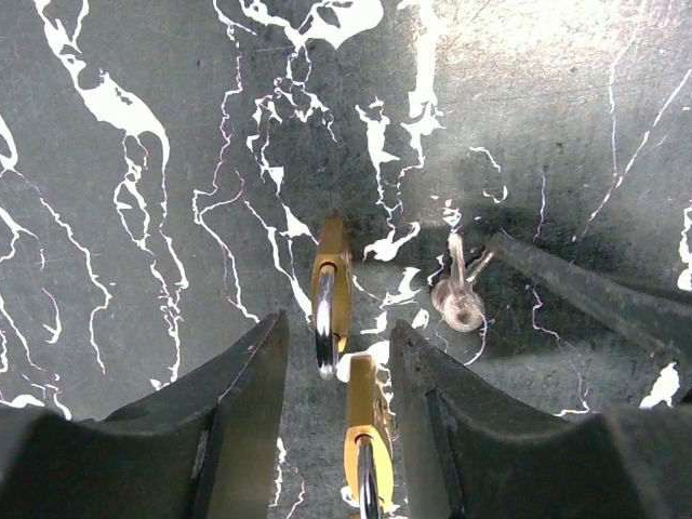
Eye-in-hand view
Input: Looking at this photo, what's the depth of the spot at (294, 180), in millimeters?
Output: 163
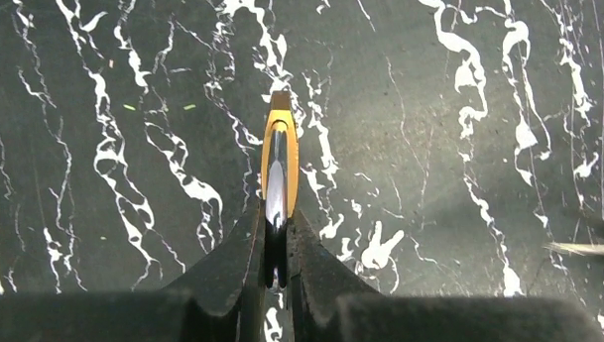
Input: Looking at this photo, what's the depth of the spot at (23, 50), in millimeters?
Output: 330
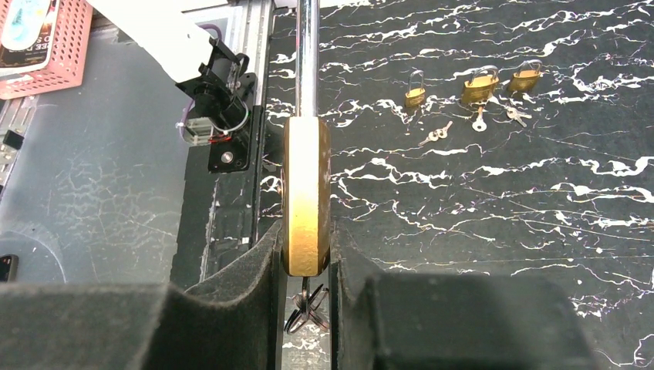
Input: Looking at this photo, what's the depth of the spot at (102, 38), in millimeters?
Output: 745
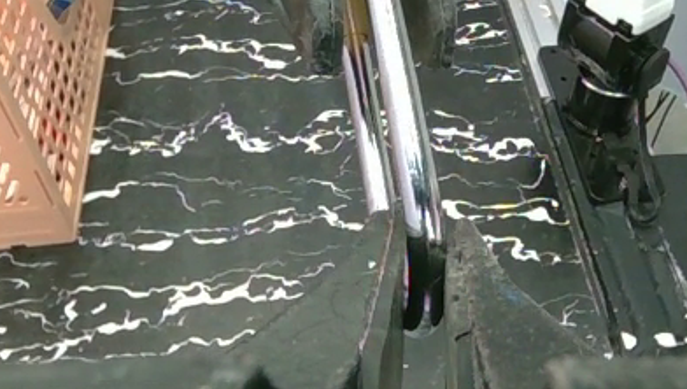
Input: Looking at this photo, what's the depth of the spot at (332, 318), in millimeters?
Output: 91
